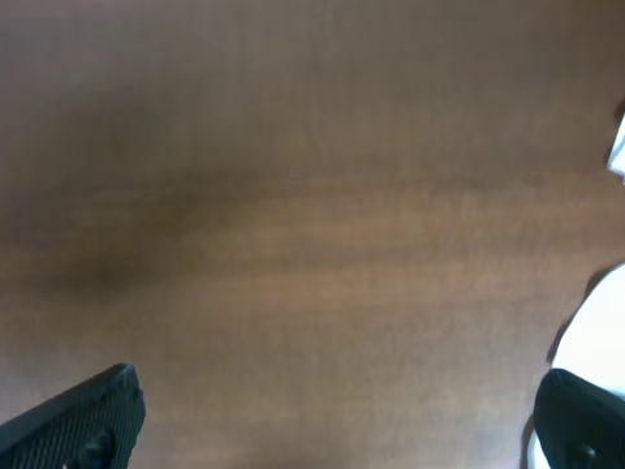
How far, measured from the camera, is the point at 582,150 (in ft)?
1.168

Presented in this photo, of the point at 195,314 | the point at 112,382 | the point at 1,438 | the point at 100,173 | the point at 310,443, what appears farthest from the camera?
the point at 100,173

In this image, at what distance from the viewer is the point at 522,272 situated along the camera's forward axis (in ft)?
1.109

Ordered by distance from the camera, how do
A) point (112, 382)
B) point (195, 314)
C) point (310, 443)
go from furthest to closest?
point (195, 314)
point (310, 443)
point (112, 382)

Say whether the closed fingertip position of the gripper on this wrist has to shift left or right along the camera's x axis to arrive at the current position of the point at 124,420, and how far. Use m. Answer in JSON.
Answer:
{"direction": "left", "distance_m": 0.045}

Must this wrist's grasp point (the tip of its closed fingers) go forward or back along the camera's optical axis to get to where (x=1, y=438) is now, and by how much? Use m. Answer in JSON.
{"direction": "back", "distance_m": 0.031}

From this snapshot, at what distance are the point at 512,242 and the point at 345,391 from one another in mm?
185

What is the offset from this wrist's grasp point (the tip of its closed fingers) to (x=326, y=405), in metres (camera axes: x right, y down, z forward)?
(0.006, 0.102, 0.242)

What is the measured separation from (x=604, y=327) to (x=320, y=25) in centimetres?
38.1

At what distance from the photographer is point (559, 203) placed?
13.69 inches

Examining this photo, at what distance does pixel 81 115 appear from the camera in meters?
0.450

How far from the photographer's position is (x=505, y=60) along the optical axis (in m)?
0.390

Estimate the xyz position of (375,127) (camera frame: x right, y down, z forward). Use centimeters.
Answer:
(6.0, -10.1, 39.3)

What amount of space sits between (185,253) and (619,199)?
0.381 meters

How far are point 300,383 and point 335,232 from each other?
5.10 inches

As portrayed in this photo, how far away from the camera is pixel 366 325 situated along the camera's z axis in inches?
13.69

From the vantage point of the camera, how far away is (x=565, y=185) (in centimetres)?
35.1

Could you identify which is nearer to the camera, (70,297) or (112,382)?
(112,382)

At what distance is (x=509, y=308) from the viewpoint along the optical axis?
0.333m

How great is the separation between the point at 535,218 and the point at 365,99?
0.621 feet

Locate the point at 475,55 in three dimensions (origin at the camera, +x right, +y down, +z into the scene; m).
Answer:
(0.158, -0.173, 0.396)

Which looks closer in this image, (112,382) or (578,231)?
(112,382)

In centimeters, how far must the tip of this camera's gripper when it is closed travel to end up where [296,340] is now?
26.5

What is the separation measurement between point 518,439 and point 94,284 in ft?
1.249

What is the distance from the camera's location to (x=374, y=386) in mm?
334

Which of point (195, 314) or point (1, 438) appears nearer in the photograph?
point (1, 438)

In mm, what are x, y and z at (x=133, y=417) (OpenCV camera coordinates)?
(-39, 40, 95)
